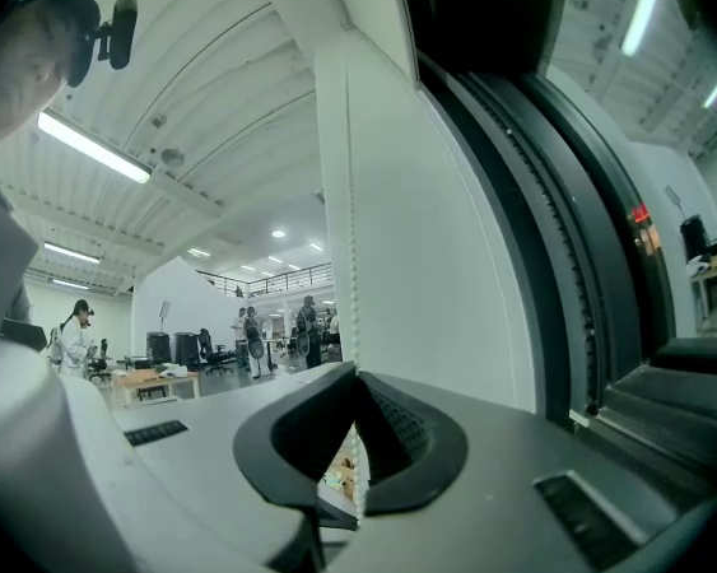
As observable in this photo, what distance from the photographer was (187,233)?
2064 millimetres

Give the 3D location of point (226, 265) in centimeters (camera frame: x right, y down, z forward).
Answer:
(-289.6, -43.0, 368.8)

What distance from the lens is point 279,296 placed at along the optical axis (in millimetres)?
3918

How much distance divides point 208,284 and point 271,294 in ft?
5.00

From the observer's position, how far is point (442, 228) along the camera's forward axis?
24.2 cm

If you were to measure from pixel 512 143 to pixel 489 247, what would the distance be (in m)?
0.14

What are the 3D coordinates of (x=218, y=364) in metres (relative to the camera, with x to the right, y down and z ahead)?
(-3.001, 1.730, 3.465)

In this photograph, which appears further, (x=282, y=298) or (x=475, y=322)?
(x=282, y=298)

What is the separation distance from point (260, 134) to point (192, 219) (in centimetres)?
166.6

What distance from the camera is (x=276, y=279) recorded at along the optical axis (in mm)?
4172

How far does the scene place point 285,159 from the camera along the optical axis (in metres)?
1.53

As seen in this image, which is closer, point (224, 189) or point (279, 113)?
point (279, 113)

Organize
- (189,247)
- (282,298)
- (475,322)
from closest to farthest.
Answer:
(475,322) < (189,247) < (282,298)

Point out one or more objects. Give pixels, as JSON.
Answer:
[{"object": "table", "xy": [144, 380]}, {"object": "bead chain", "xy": [353, 233]}]

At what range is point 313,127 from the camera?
49.72 inches

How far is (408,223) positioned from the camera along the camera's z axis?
0.26 meters

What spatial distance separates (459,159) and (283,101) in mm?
1520

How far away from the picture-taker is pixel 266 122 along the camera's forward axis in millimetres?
1113
